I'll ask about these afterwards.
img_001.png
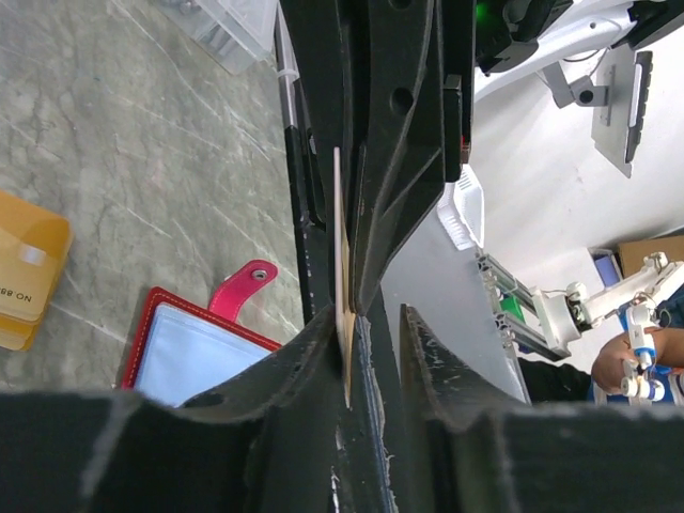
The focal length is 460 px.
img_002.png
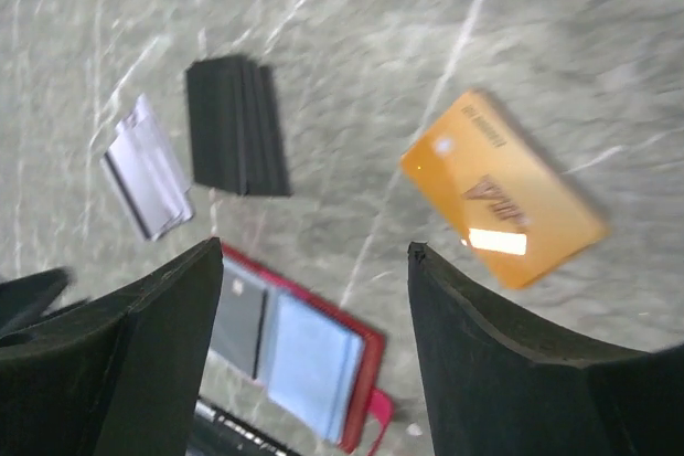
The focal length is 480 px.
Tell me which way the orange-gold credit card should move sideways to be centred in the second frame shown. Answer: Left
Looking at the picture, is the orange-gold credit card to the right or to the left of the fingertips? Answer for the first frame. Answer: Left
